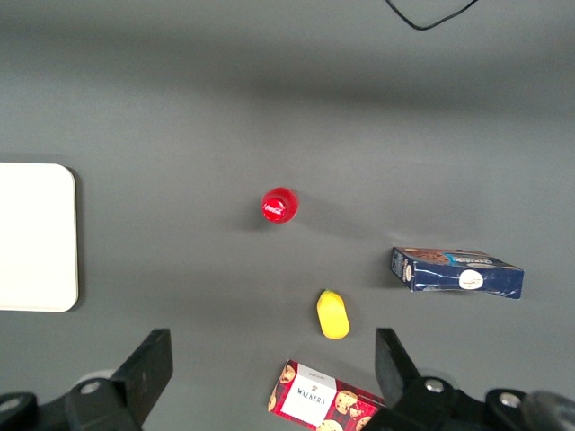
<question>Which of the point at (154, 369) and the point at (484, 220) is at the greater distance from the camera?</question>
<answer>The point at (484, 220)</answer>
